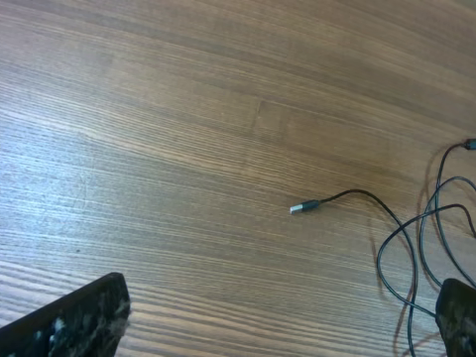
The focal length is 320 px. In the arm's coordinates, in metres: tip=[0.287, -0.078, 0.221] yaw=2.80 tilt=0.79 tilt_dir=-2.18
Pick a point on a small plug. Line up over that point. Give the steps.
Small plug: pixel (309, 204)
Going straight down, the gripper lands at: (223, 283)
Offset right in the image ≈ 0.089 m
Offset up in the image ≈ 0.084 m
Image right, in the arm's axes = (cos(yaw), sin(yaw)) = (cos(2.80), sin(2.80)) = (-0.942, 0.335)
Image up, in the arm's axes = (-sin(yaw), cos(yaw)) = (-0.335, -0.942)
Move = offset right * image right + offset up * image up = 0.089 * (-0.942, 0.335) + 0.084 * (-0.335, -0.942) = (-0.112, -0.049) m
Target = tip + move = (0.287, -0.078) + (-0.112, -0.049) = (0.175, -0.127) m
Distance to move = sqrt((-0.112)^2 + (-0.049)^2) = 0.122 m
Lined up to begin with (within 0.02 m)? 0.122 >= 0.02, so no
